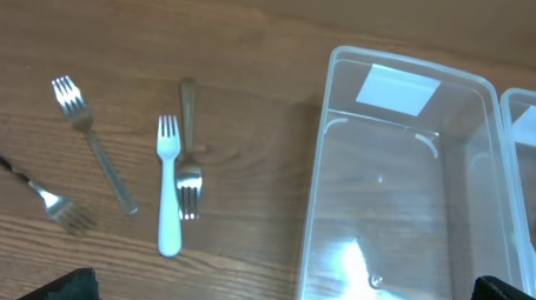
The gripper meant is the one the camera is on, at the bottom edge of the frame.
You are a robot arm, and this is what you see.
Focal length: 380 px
The forks located at (169, 181): left or right of the hand?
Options: right | left
left
Advance the TCP 5 inches along its approach direction: would it remain short of the forks located at (169, 181)?
Options: Yes | No
Yes
